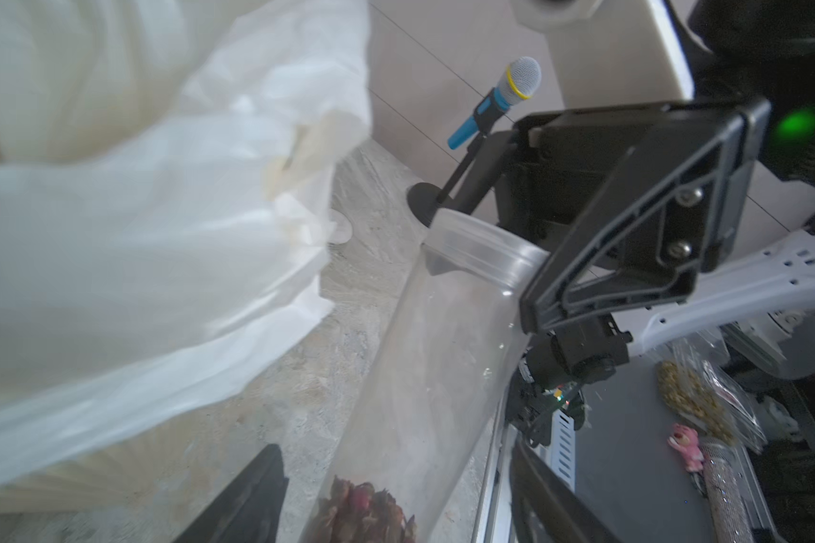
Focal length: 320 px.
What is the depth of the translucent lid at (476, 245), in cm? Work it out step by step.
Real span ~ 4.5 cm
Endpoints: (431, 225), (534, 272)
Span in the image = sqrt((534 - 431)**2 + (272 - 225)**2) = 113 px
Depth = focal length * real span / span in the image = 320 * 4.5 / 113 = 12.7 cm
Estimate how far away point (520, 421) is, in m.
0.430
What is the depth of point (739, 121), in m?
0.113
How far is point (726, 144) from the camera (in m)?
0.112
